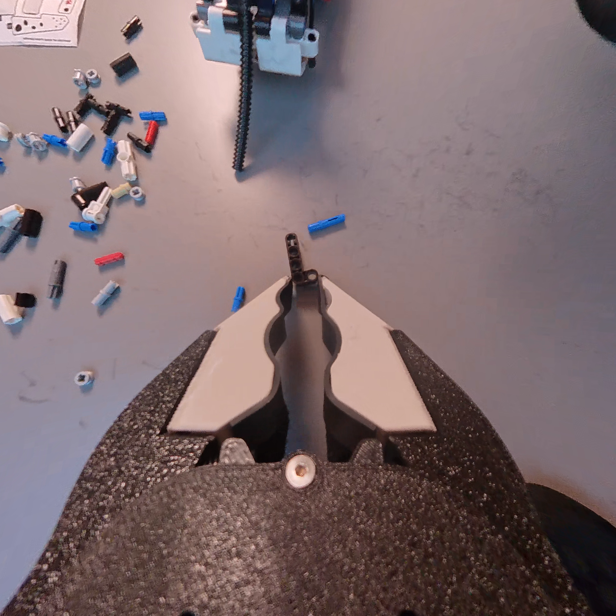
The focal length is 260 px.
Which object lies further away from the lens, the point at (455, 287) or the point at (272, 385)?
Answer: The point at (455, 287).
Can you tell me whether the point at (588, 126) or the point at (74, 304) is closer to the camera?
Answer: The point at (74, 304).
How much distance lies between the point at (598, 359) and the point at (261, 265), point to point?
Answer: Approximately 20.9 cm.
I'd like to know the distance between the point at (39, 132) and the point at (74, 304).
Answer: Approximately 12.3 cm.
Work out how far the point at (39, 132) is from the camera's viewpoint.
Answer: Approximately 17.2 cm.
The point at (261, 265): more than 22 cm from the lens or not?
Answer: No.
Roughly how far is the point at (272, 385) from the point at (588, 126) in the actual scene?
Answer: Approximately 27.2 cm.
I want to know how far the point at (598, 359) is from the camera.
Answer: Approximately 15.3 cm.
